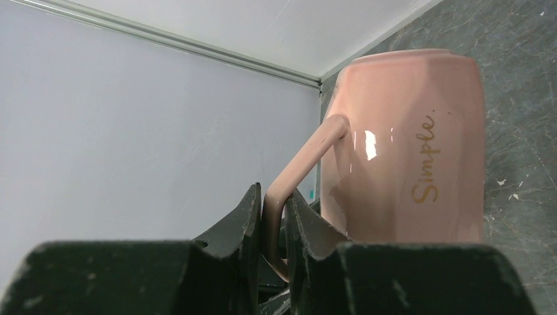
[request] Point to the mug, then give the depth in mm.
[reply] (407, 151), 114 millimetres
